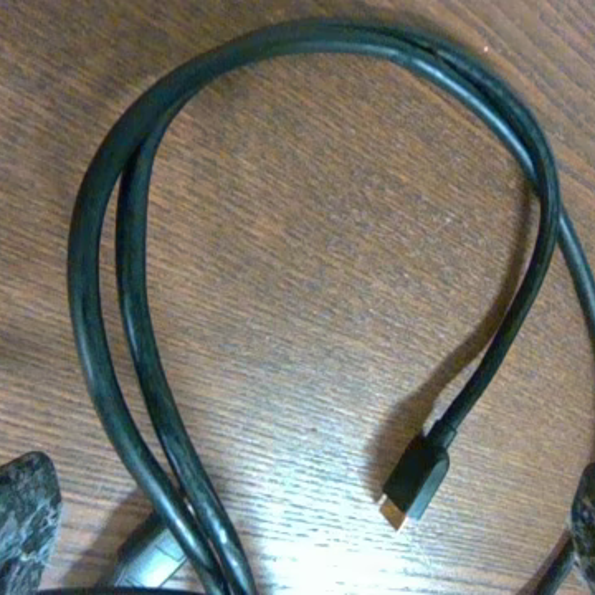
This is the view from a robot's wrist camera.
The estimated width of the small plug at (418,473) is 0.014 m.
